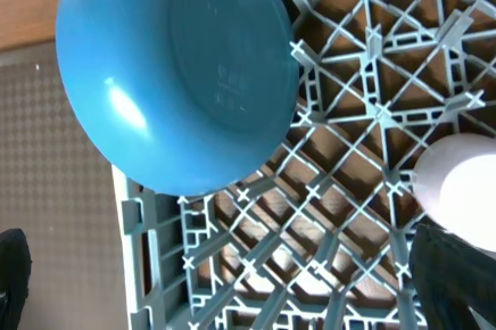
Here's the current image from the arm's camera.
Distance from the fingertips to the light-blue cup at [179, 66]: 12.8 centimetres.
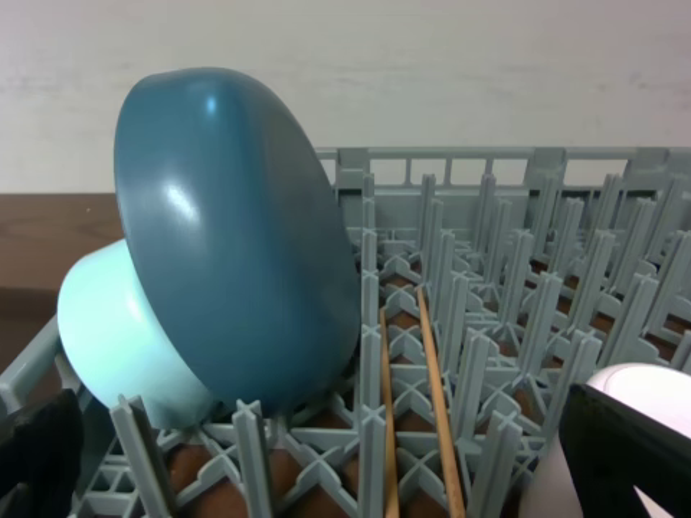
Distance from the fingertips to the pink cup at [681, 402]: 15.5 centimetres.
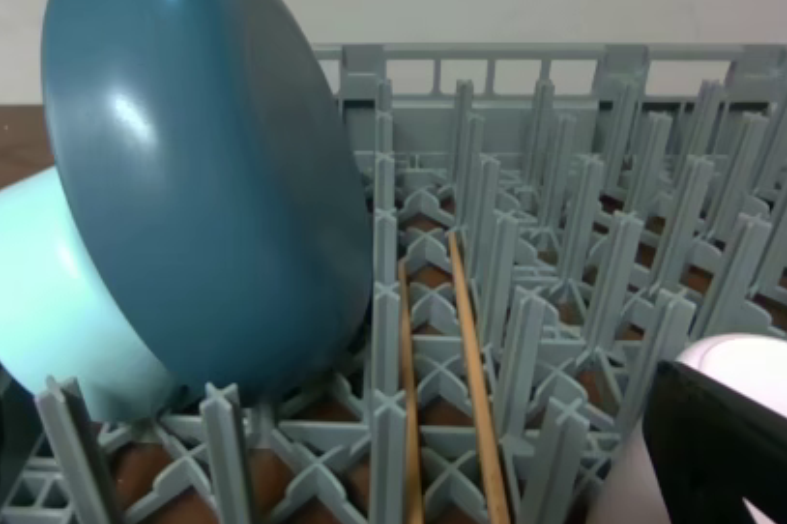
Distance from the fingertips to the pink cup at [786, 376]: 15.5 centimetres.
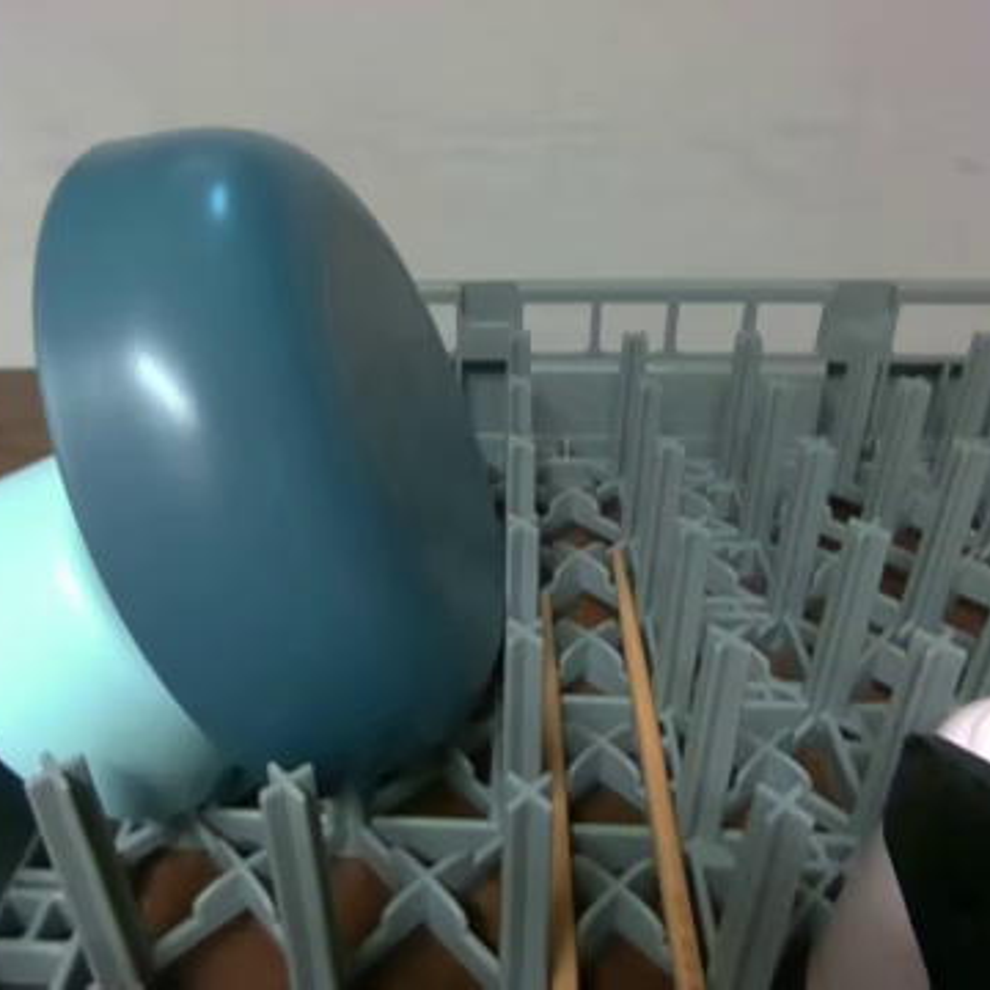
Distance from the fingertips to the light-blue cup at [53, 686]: 16.1 centimetres.
